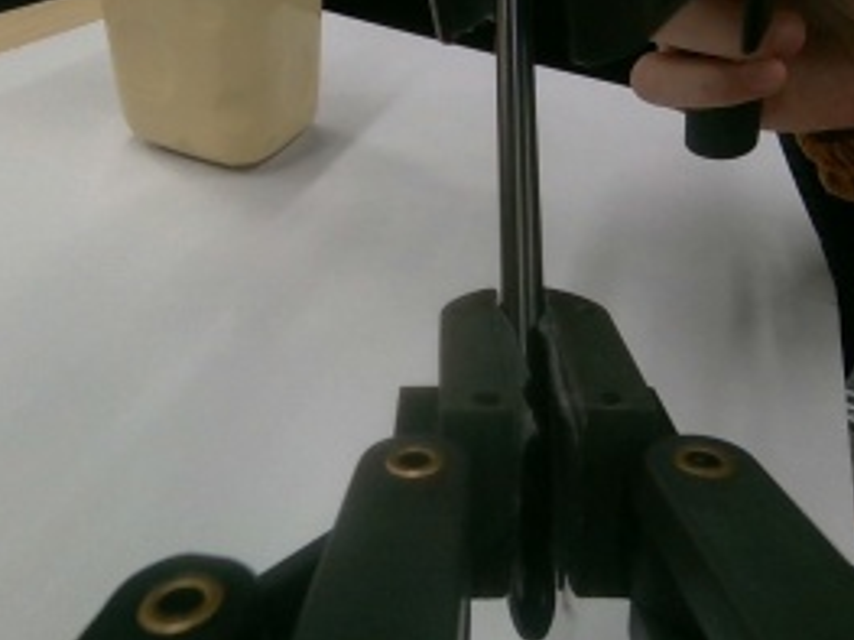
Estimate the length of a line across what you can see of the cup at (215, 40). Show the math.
Physical size ≈ 9.8 cm
Opposite edges: (108, 40), (319, 40)
Apparent size = 319 - 108 = 211 px
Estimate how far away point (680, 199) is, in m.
0.401
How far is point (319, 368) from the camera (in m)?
0.258
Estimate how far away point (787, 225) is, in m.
0.394
